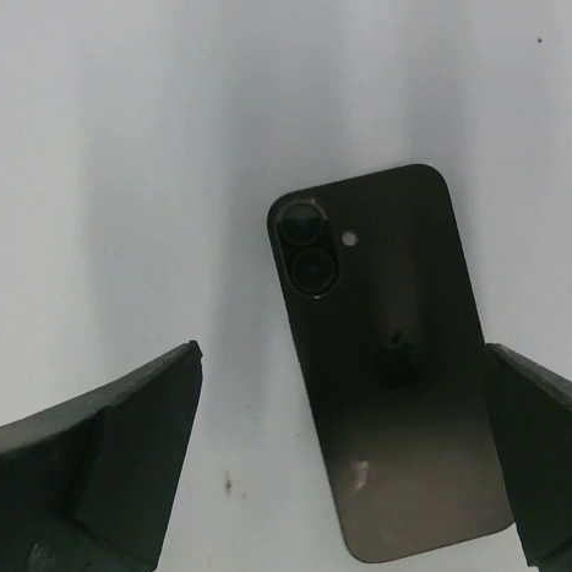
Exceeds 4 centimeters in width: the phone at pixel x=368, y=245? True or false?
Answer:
True
